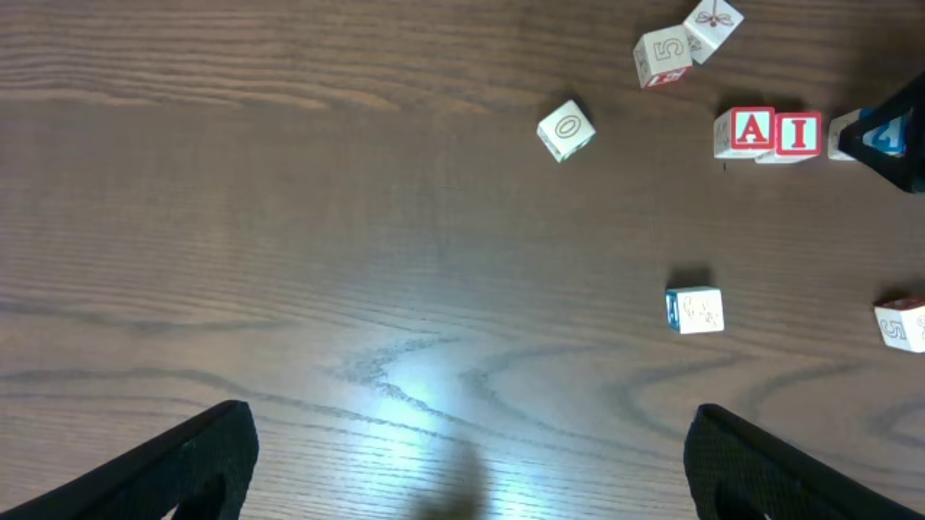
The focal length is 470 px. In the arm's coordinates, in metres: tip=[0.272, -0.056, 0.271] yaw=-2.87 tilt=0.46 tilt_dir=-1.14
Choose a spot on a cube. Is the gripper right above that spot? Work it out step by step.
Cube: at (695, 302)
Where the gripper would land: (493, 303)
Offset right in the picture ~ 0.145 m
Offset up in the picture ~ 0.005 m
Picture right, in the arm's axes = (cos(yaw), sin(yaw)) = (cos(-2.87), sin(-2.87)) = (-0.963, -0.268)
Picture up, in the arm's axes = (-sin(yaw), cos(yaw)) = (0.268, -0.963)
Move = offset right * picture right + offset up * picture up = 0.145 * (-0.963, -0.268) + 0.005 * (0.268, -0.963) = (-0.138, -0.044) m
Target = tip + move = (0.272, -0.056) + (-0.138, -0.044) = (0.134, -0.100) m
Distance to move = sqrt((-0.138)**2 + (-0.044)**2) = 0.145 m
Lined up (within 0.02 m)? 0.145 >= 0.02, so no
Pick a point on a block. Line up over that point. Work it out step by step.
Block: at (564, 130)
Where the gripper would land: (493, 303)
Offset right in the picture ~ 0.051 m
Offset up in the picture ~ 0.128 m
Picture right, in the arm's axes = (cos(yaw), sin(yaw)) = (cos(-2.87), sin(-2.87)) = (-0.963, -0.268)
Picture up, in the arm's axes = (-sin(yaw), cos(yaw)) = (0.268, -0.963)
Move = offset right * picture right + offset up * picture up = 0.051 * (-0.963, -0.268) + 0.128 * (0.268, -0.963) = (-0.015, -0.137) m
Target = tip + move = (0.272, -0.056) + (-0.015, -0.137) = (0.257, -0.193) m
Distance to move = sqrt((-0.015)**2 + (-0.137)**2) = 0.138 m
Already lined up (within 0.02 m)? 0.138 >= 0.02, so no
